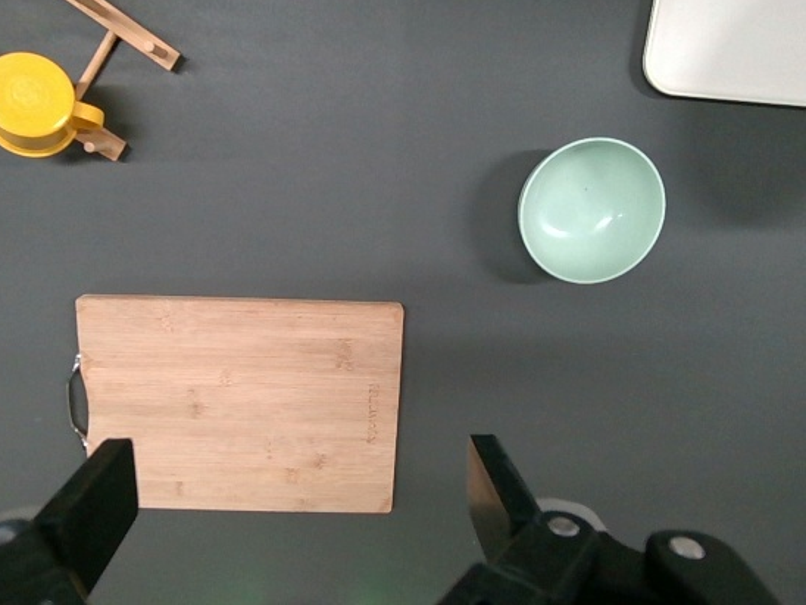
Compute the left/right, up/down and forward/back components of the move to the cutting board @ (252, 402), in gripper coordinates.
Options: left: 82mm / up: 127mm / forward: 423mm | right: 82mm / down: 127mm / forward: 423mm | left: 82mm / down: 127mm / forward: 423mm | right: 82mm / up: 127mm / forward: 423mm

left: 82mm / down: 127mm / forward: 423mm

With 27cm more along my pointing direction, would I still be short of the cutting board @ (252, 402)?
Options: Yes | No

Yes

